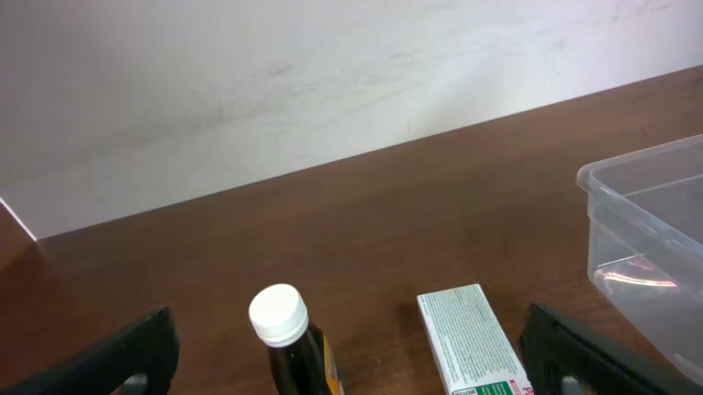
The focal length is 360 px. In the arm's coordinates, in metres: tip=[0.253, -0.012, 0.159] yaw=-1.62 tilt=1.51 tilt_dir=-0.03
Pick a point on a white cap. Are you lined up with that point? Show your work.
White cap: at (277, 307)
Where the gripper would land if lowered straight down: below the image
Offset right in the image ≈ -0.048 m
Offset up in the image ≈ 0.059 m
Image right, in the arm's axes = (cos(yaw), sin(yaw)) = (cos(-1.62), sin(-1.62)) = (-0.049, -0.999)
Image up, in the arm's axes = (-sin(yaw), cos(yaw)) = (0.999, -0.049)
Move = offset right × image right + offset up × image up = -0.048 × (-0.049, -0.999) + 0.059 × (0.999, -0.049) = (0.061, 0.045) m
Target = tip + move = (0.253, -0.012) + (0.061, 0.045) = (0.314, 0.033) m
Distance to move = √(0.061² + 0.045²) = 0.076 m
Lined up (within 0.02 m)? 0.076 ≥ 0.02, so no
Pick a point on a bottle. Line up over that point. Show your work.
Bottle: at (303, 369)
Where the gripper would land if lowered straight down: below the image
Offset right in the image ≈ -0.046 m
Offset up in the image ≈ 0.052 m
Image right, in the arm's axes = (cos(yaw), sin(yaw)) = (cos(-1.62), sin(-1.62)) = (-0.049, -0.999)
Image up, in the arm's axes = (-sin(yaw), cos(yaw)) = (0.999, -0.049)
Move = offset right × image right + offset up × image up = -0.046 × (-0.049, -0.999) + 0.052 × (0.999, -0.049) = (0.054, 0.043) m
Target = tip + move = (0.253, -0.012) + (0.054, 0.043) = (0.307, 0.031) m
Distance to move = √(0.054² + 0.043²) = 0.069 m
Already lined up (within 0.02 m)? 0.069 ≥ 0.02, so no
